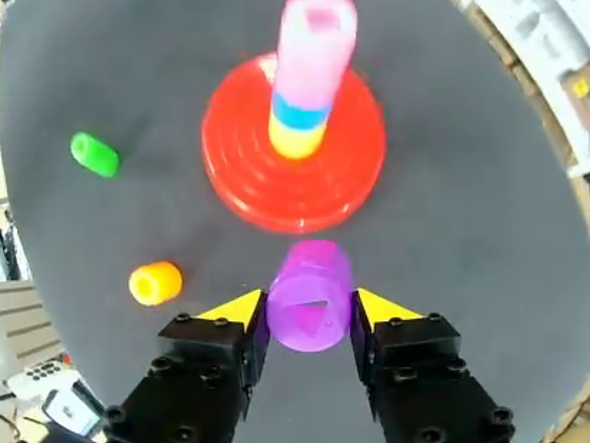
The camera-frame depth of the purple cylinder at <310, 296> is 121 millimeters.
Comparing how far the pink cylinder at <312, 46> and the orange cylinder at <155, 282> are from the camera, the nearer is the pink cylinder.
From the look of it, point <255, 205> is 250 millimeters from the camera.
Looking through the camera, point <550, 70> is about 913 millimeters away.
